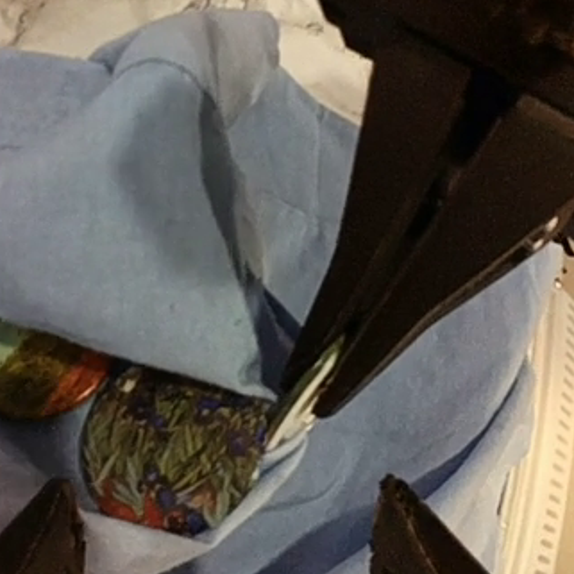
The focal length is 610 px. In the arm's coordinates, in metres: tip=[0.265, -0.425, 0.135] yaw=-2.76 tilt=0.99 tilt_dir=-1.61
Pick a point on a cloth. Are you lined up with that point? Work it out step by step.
Cloth: at (126, 199)
Spot straight below the gripper: (153, 504)
Gap right in the picture ≈ -0.017 m
Gap up in the picture ≈ 0.057 m
Picture right, in the arm's axes = (cos(yaw), sin(yaw)) = (cos(-2.76), sin(-2.76)) = (-0.928, -0.372)
Picture up, in the arm's axes = (-sin(yaw), cos(yaw)) = (0.372, -0.928)
Move = gap right × picture right + gap up × picture up = -0.017 × (-0.928, -0.372) + 0.057 × (0.372, -0.928) = (0.037, -0.047) m
New position = tip + move = (0.265, -0.425) + (0.037, -0.047) = (0.302, -0.472) m
Distance to move = √(0.037² + (-0.047)²) = 0.060 m
Lined up (within 0.02 m)? 0.060 ≥ 0.02, so no
